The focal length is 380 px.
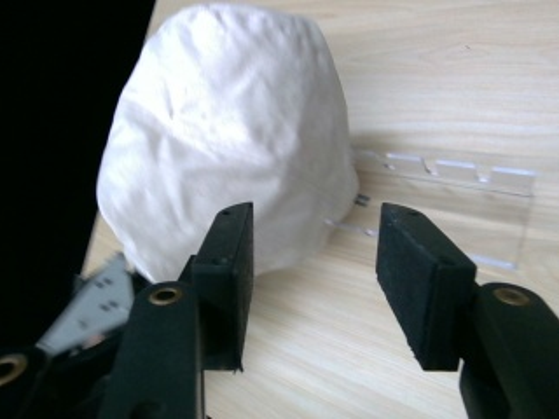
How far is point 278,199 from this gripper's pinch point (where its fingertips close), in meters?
0.153

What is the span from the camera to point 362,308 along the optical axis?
14.38 inches

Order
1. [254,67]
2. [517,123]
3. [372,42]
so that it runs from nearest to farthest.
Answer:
[254,67]
[517,123]
[372,42]

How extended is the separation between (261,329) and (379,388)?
13.9cm

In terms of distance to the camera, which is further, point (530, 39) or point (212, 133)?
point (530, 39)

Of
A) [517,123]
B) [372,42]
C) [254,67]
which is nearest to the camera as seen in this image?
[254,67]

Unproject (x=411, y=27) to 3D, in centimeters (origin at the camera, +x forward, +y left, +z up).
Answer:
(37.6, -13.2, 18.3)

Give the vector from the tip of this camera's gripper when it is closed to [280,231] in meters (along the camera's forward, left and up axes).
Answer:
(0.173, 0.010, -0.010)

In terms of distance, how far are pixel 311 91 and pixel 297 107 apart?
0.054 feet

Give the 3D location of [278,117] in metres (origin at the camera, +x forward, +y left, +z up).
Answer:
(0.251, 0.001, 0.061)

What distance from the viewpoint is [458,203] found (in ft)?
1.084

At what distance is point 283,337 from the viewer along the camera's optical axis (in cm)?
40.5

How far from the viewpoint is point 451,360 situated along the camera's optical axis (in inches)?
3.14

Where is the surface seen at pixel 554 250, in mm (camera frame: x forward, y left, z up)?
(290, -213, -32)

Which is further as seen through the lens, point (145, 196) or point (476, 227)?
point (476, 227)

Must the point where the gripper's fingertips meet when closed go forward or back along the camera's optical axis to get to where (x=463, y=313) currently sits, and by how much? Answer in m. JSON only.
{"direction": "back", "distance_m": 0.037}

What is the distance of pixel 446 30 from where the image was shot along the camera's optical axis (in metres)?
0.357

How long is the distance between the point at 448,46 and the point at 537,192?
0.158 meters

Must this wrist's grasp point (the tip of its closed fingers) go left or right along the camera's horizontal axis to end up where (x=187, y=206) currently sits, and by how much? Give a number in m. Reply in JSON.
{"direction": "left", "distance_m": 0.073}

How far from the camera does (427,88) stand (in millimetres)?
360

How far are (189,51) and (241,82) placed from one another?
0.042 m

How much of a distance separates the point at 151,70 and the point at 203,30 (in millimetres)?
46

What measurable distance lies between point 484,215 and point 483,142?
6.4 centimetres

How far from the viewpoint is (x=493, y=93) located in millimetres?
328

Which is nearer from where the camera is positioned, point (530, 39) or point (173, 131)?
point (173, 131)

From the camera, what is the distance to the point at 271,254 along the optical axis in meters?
0.297

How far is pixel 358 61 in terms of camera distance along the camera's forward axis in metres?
0.402
